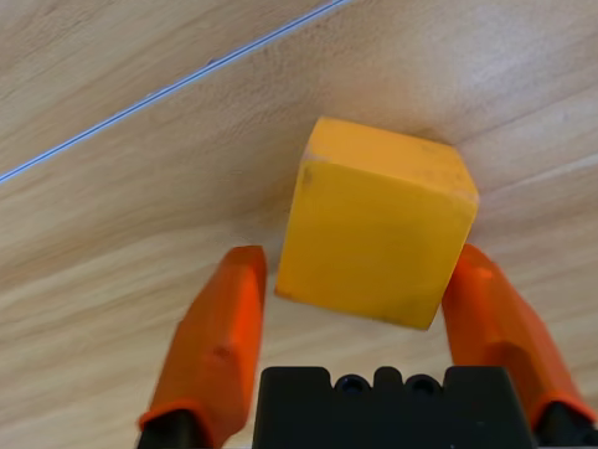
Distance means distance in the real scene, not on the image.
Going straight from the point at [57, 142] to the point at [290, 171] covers 3 inches.
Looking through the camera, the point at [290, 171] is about 6 inches away.
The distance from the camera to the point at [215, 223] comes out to 6 inches.
